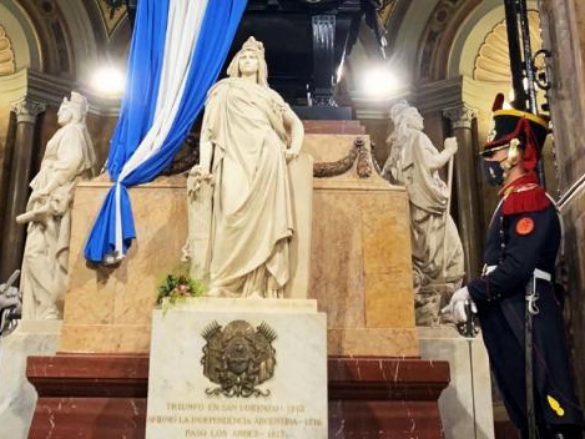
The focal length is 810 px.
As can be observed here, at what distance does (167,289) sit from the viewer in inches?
188

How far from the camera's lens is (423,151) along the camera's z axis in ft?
26.2

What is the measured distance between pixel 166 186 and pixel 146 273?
66 cm

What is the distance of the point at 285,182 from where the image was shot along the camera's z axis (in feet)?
16.9

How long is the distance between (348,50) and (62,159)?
2.98 metres

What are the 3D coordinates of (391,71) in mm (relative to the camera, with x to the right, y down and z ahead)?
(1699, -2562, 14236)

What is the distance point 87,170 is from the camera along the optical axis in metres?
7.59

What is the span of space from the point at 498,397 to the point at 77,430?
6972mm

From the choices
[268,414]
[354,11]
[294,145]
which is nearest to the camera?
[268,414]

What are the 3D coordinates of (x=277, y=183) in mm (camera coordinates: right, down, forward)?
(-95, -223, 5112)

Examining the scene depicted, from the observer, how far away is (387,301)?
569 cm

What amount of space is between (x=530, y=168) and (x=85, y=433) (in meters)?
3.50

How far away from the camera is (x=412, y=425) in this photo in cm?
505

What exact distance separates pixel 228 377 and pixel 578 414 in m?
2.22

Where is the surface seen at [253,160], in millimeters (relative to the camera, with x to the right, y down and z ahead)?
(-247, -377, 5167)

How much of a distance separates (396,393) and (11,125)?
9.64 meters

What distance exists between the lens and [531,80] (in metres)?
6.53

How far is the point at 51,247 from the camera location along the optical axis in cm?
721

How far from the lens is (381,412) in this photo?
5091 millimetres

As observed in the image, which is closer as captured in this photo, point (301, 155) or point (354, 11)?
point (301, 155)

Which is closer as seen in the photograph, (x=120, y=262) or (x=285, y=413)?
(x=285, y=413)

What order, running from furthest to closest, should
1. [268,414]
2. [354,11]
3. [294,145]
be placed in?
[354,11] > [294,145] > [268,414]
